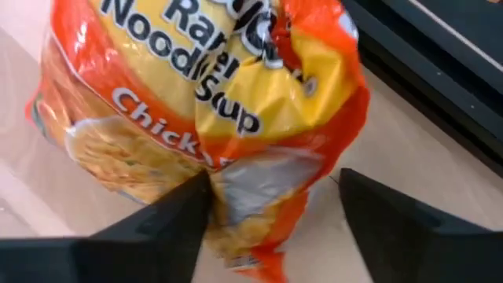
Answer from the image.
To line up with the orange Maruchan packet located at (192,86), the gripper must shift left.
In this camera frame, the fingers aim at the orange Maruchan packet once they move up.
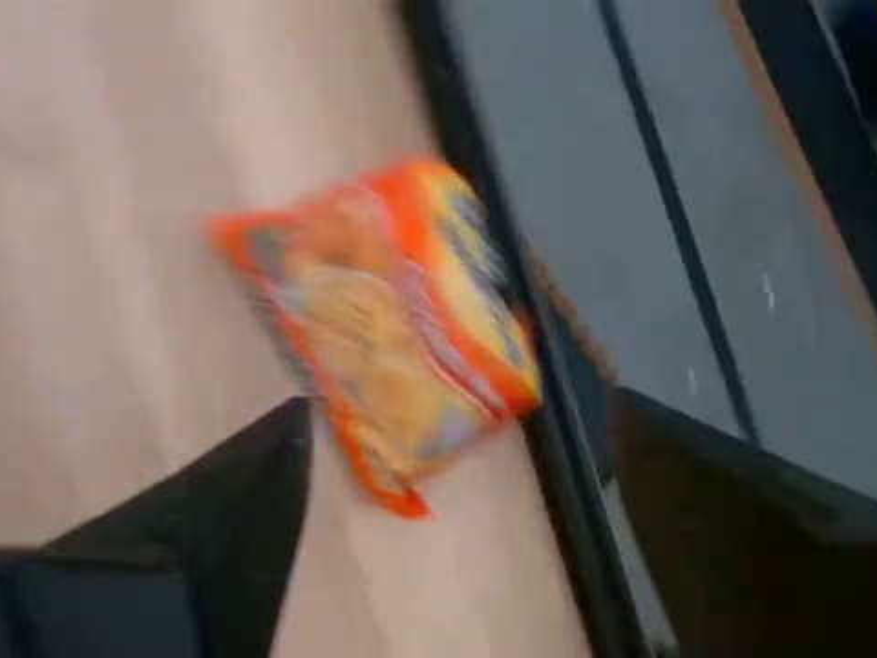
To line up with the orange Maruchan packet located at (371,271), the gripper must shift left.
